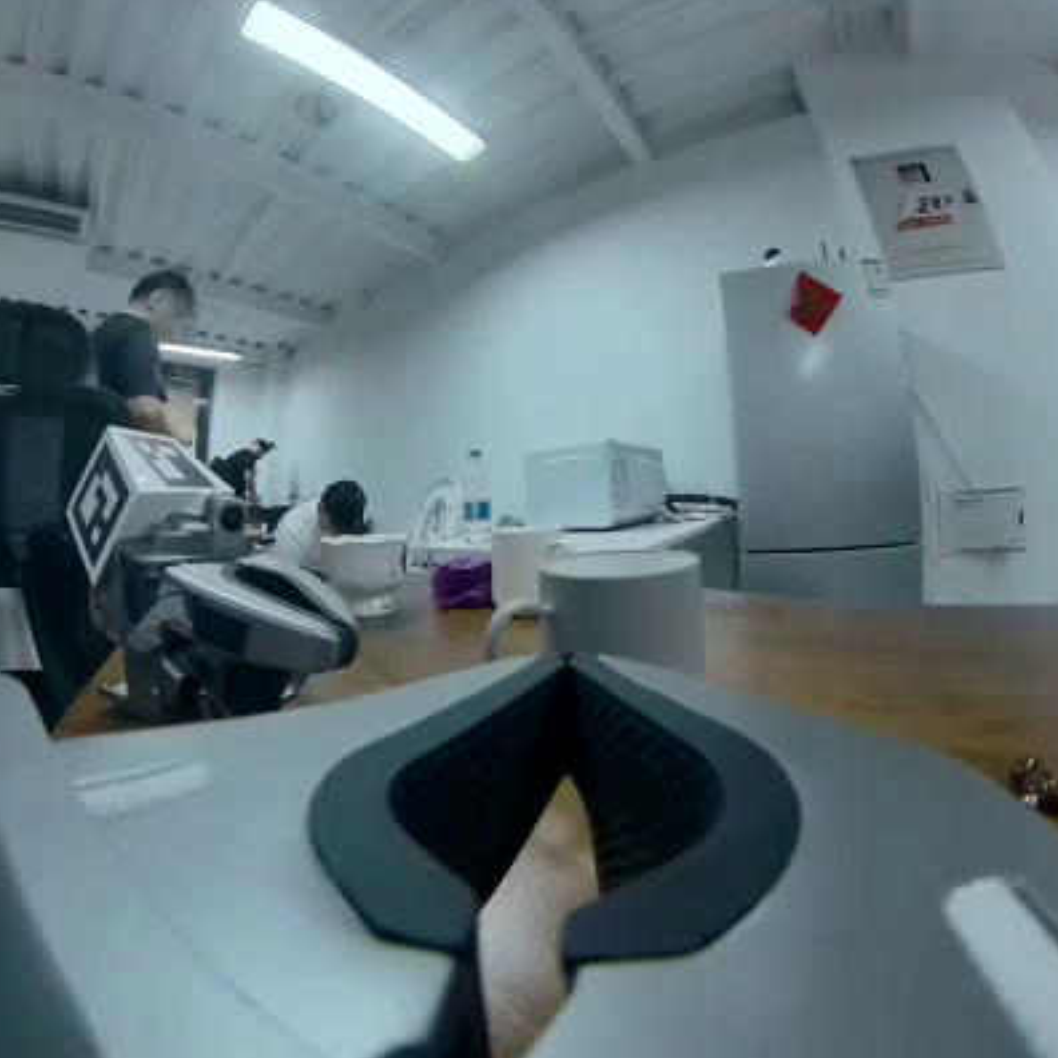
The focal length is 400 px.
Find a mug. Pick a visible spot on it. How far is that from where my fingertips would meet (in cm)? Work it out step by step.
Where the fingertips would meet: pixel (551, 661), depth ≈ 10.7 cm
Mug: pixel (519, 549), depth ≈ 42.3 cm
Forward = object depth - fingertip depth = 42.3 - 10.7 = 31.6 cm
Right of the fingertips ≈ -5.4 cm
Down from the fingertips ≈ 3.0 cm
Straight-line distance = sqrt(forward^2 + right^2 + down^2) = sqrt(31.6^2 + (-5.4)^2 + 3.0^2) = 32.2 cm
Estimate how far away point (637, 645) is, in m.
0.157
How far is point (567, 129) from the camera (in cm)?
187.5
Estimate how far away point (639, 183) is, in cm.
192.6
